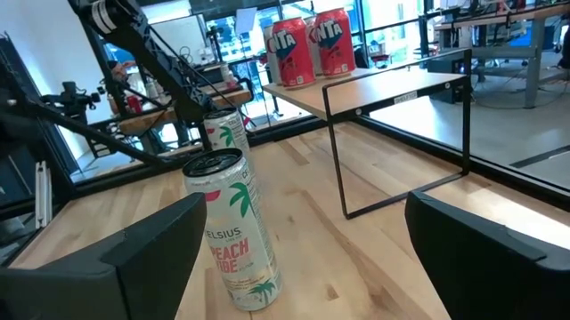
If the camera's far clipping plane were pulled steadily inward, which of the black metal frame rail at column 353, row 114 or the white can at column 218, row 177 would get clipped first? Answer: the black metal frame rail
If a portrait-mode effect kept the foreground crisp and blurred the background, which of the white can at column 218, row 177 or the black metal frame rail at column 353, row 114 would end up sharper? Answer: the white can
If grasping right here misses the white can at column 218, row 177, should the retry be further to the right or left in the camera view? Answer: left
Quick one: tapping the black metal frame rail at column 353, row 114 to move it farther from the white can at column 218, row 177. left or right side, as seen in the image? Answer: left
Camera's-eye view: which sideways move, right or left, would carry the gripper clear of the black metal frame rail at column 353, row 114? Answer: left
